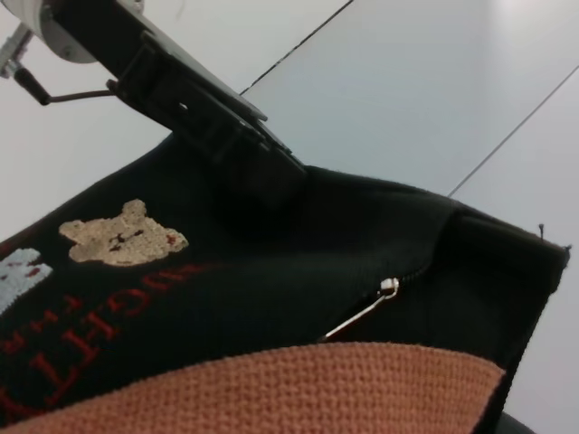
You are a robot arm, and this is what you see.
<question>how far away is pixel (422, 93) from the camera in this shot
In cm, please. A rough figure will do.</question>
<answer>76 cm.</answer>
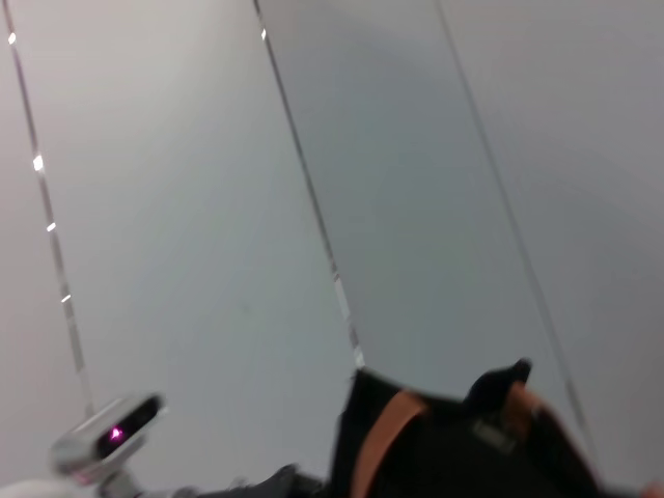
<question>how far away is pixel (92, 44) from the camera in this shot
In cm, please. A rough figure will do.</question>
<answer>92 cm.</answer>
